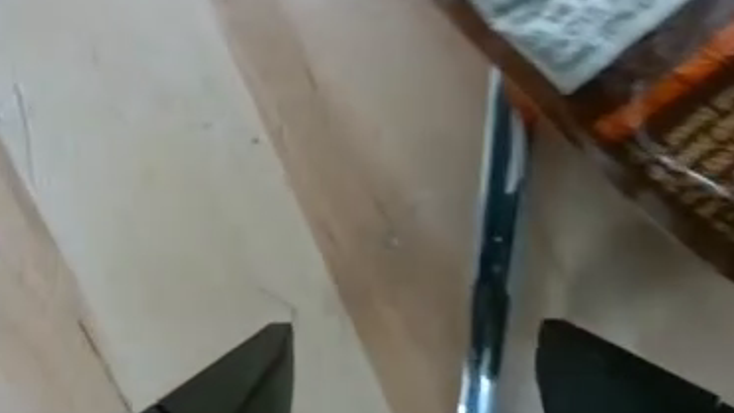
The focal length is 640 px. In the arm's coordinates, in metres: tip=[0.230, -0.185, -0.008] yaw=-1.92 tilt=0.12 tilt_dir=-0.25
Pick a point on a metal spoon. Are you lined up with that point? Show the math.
Metal spoon: pixel (497, 269)
Going straight down, the gripper lands at: (415, 328)
Error right in the picture ≈ 0.015 m
Error up in the picture ≈ 0.011 m
Picture right, in the arm's axes = (cos(yaw), sin(yaw)) = (cos(-1.92), sin(-1.92)) = (-0.342, -0.940)
Picture up, in the arm's axes = (-sin(yaw), cos(yaw)) = (0.940, -0.342)
Move = error right * picture right + error up * picture up = 0.015 * (-0.342, -0.940) + 0.011 * (0.940, -0.342) = (0.005, -0.018) m
Target = tip + move = (0.230, -0.185) + (0.005, -0.018) = (0.235, -0.203) m
Length of the move = sqrt(0.005^2 + (-0.018)^2) = 0.019 m
Lined up (within 0.02 m)? 0.019 < 0.02, so yes
